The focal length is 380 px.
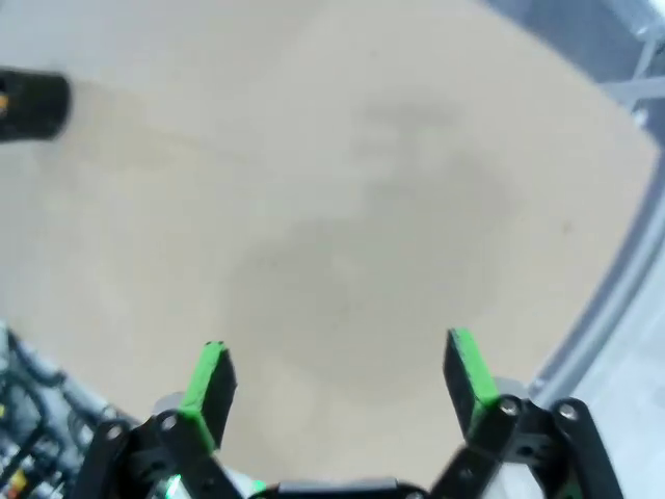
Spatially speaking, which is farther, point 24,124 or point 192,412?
point 24,124

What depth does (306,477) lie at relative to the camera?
1.386 feet

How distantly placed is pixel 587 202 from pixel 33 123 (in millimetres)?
547

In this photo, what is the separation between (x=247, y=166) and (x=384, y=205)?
0.409ft

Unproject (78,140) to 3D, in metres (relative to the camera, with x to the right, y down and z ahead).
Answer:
(-0.268, -0.124, 0.318)

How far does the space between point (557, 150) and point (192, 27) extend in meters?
0.356

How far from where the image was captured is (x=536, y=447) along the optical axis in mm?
84

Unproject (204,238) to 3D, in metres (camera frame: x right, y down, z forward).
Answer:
(-0.121, -0.019, 0.340)

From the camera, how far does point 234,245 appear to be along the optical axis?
0.340m

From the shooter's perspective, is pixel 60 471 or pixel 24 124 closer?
pixel 24 124

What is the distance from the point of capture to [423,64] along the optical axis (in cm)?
28.7

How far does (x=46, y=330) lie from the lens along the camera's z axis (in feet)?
1.274

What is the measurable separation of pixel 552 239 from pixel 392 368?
0.668ft

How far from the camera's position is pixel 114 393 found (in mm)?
406

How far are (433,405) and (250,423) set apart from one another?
0.679 ft

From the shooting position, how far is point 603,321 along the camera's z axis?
1055mm

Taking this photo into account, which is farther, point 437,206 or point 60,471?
point 60,471

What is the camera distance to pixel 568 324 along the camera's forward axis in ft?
1.127

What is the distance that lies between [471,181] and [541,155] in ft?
0.247

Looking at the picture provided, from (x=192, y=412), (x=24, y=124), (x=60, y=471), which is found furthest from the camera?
(x=60, y=471)

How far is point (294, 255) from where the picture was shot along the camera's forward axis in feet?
1.113

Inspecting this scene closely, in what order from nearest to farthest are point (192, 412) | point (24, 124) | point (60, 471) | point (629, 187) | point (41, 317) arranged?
point (192, 412), point (24, 124), point (629, 187), point (41, 317), point (60, 471)

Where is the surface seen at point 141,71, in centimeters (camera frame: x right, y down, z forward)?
(-18.4, -18.0, 29.8)
